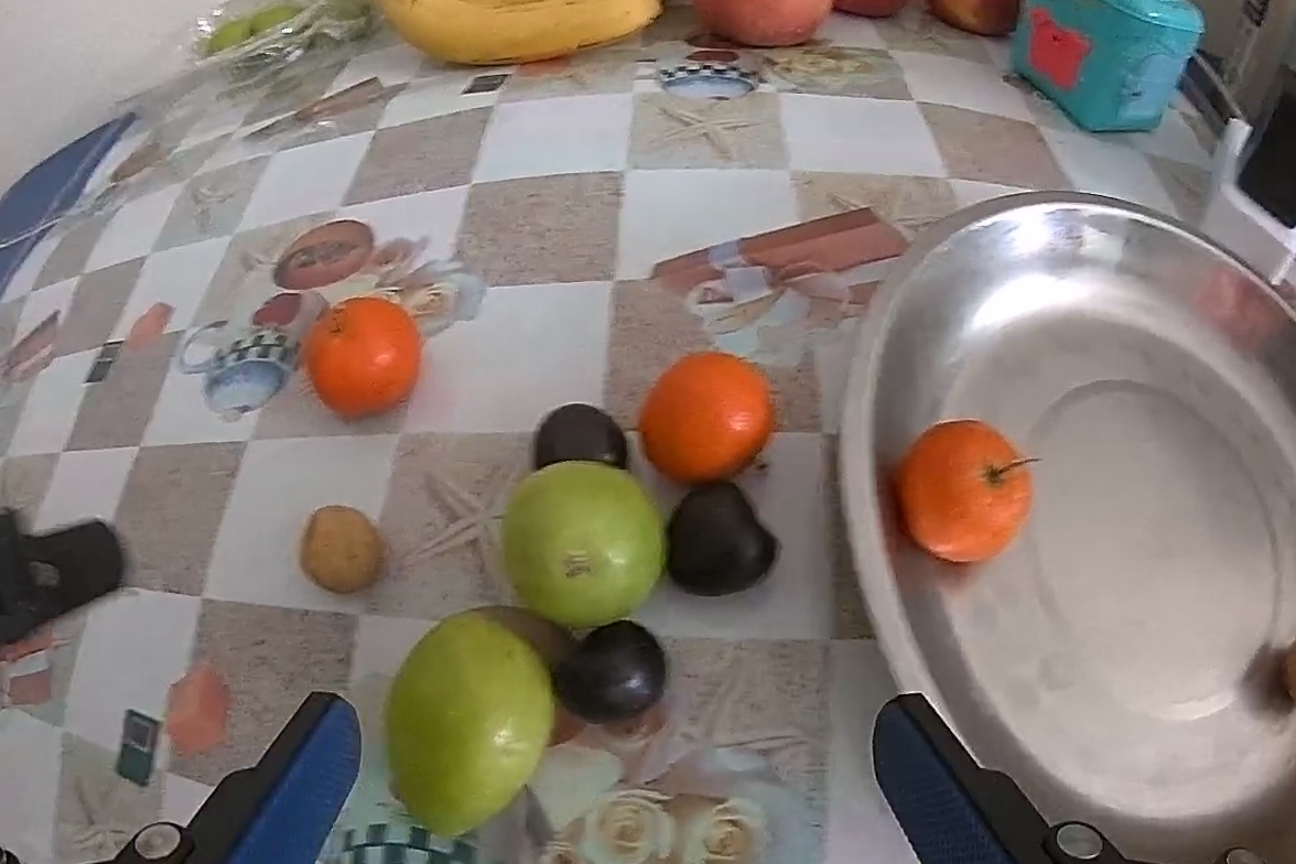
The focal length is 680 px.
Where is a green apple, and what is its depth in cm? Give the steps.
Pixel: (581, 525)
Opposite edges: (584, 462), (584, 627)
Apparent size = 627 - 462 = 165 px
Actual size ≈ 3.7 cm
Distance = focal length · actual size / apparent size = 680 · 3.7 / 165 = 15.2 cm
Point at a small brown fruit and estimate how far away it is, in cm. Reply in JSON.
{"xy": [342, 544], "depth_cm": 17.7}
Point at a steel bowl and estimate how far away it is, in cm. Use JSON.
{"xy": [1163, 738], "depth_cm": 13.6}
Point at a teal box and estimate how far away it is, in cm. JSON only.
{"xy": [1089, 28], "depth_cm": 19.0}
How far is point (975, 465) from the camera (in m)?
0.148
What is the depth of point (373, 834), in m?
0.160
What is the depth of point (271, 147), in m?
0.310
